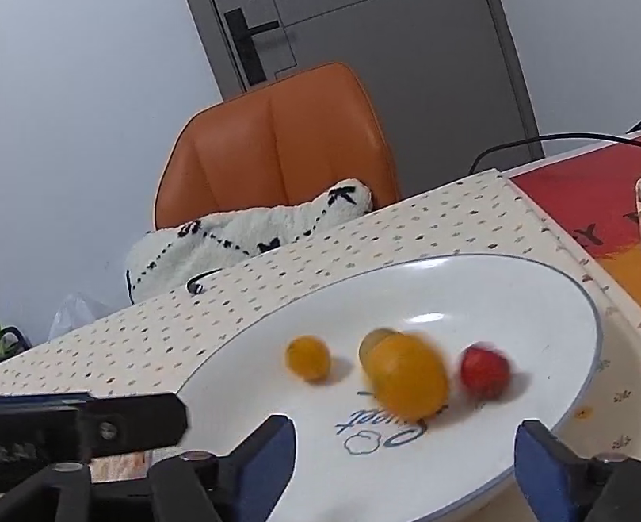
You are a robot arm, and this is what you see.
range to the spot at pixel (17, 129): 175.0 centimetres
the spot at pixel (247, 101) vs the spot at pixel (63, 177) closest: the spot at pixel (247, 101)
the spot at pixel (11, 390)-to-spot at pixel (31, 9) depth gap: 109.2 centimetres
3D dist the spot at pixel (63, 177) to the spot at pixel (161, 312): 145.4 centimetres
